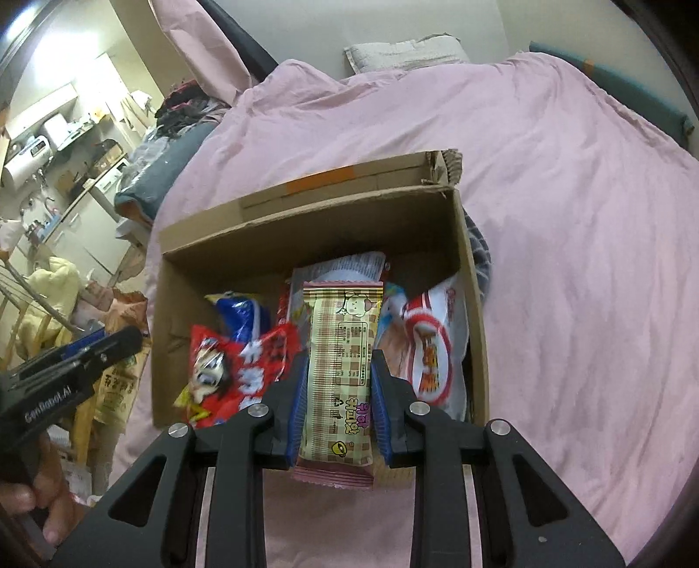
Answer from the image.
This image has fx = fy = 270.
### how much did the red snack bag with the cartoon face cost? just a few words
can't tell from the photo

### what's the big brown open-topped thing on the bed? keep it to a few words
a cardboard box

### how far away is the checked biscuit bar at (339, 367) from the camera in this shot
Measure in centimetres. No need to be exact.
The depth at the checked biscuit bar at (339, 367) is 11 centimetres.

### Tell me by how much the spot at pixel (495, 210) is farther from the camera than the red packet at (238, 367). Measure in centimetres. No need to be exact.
Relative to the red packet at (238, 367), the spot at pixel (495, 210) is further back by 13 centimetres.

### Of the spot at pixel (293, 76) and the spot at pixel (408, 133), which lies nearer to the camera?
Looking at the spot at pixel (293, 76) and the spot at pixel (408, 133), the camera sits closer to the spot at pixel (408, 133).

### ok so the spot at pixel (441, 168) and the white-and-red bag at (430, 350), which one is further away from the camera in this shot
Of the spot at pixel (441, 168) and the white-and-red bag at (430, 350), the more remote from the camera is the spot at pixel (441, 168).

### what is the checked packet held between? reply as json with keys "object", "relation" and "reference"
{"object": "checked packet", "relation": "between", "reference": "gripper fingers"}

